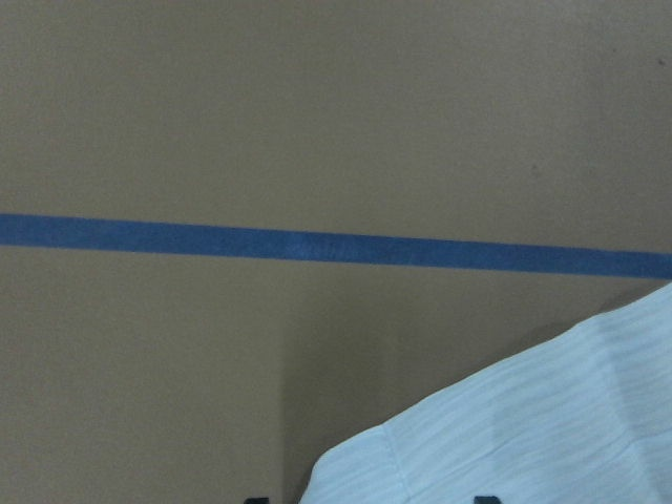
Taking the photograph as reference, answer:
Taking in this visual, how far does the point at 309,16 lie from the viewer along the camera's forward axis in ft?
0.562

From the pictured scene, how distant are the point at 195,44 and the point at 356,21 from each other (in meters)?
0.057

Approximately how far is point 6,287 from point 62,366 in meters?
0.031

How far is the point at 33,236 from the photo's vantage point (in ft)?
0.509

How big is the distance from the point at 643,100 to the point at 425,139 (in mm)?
90

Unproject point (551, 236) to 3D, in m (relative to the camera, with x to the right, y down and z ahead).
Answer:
(0.079, -0.007, 0.180)

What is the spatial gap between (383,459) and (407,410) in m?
0.018

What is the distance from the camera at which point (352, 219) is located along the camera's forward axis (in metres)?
0.170

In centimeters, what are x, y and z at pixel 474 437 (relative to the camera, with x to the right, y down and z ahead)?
(4.8, 6.3, 17.0)

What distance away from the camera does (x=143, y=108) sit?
0.531ft

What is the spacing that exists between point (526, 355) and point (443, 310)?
0.111ft

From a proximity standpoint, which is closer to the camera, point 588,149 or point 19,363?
point 19,363

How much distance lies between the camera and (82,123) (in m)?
0.159

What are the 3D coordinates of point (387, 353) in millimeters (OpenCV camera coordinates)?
(18, 34, 169)

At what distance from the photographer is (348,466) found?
0.163 m

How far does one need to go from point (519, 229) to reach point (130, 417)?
148mm

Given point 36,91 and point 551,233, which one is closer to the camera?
point 36,91

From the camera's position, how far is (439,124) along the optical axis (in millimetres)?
176

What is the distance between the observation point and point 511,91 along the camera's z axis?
18.1 cm

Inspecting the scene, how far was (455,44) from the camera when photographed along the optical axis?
0.586 ft
